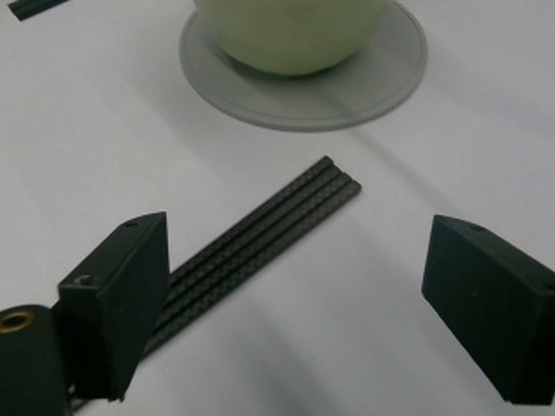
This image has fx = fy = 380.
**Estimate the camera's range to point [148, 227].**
0.086 meters

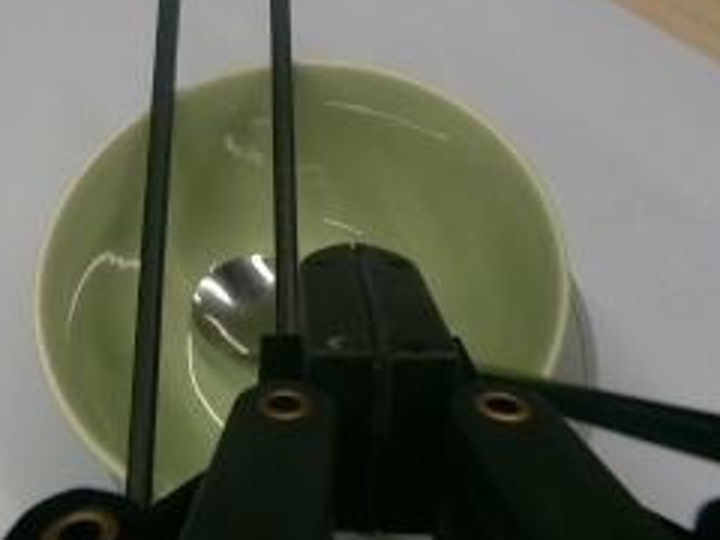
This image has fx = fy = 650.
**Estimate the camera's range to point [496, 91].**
0.270 meters

